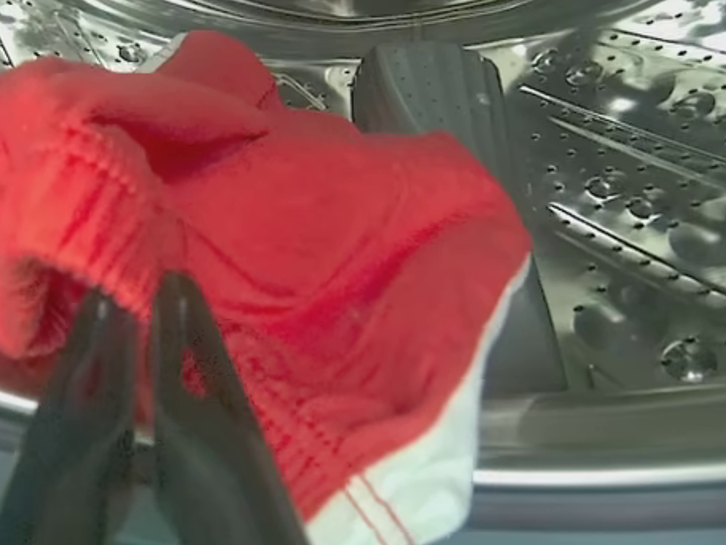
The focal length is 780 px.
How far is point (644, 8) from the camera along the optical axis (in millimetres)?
325

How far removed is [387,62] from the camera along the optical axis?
0.301 m

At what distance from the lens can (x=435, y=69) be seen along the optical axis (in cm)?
30.4

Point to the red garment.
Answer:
[269,236]

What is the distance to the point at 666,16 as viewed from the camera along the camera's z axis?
31.9 cm

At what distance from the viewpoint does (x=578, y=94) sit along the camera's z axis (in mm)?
320

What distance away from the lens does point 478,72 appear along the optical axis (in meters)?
0.316

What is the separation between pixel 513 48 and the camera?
1.131 feet
